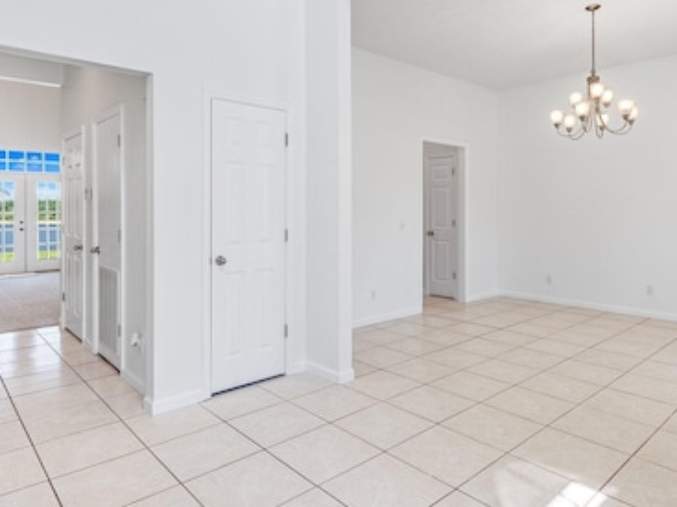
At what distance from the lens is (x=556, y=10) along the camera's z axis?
419 centimetres

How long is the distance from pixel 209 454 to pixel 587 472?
2016 millimetres

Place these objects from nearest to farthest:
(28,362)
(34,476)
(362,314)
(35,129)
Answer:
(34,476), (28,362), (362,314), (35,129)

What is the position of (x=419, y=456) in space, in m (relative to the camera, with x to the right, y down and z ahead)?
(0.45, 1.09, 2.68)

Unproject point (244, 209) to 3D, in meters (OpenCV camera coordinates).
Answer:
(-0.71, -0.36, 3.61)

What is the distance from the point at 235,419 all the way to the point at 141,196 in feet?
5.53

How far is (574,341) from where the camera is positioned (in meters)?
4.82

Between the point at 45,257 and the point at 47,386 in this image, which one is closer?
the point at 47,386

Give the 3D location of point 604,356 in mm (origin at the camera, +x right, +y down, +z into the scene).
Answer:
(2461, 931, 4345)

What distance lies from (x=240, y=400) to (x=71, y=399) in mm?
1219

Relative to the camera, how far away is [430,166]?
742 centimetres

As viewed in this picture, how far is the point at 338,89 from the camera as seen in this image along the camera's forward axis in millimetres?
3576

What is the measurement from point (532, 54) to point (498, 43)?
63 cm

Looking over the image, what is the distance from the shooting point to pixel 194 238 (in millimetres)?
3360

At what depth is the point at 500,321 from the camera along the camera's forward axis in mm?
5704

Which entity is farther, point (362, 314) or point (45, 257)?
point (45, 257)

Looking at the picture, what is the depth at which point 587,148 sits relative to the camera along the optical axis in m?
6.18

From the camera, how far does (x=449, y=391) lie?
3575mm

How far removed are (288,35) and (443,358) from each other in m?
3.12

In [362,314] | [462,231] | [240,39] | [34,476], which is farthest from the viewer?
[462,231]

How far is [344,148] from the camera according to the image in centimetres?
363

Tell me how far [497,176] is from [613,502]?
5679 millimetres

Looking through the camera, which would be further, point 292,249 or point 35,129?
point 35,129
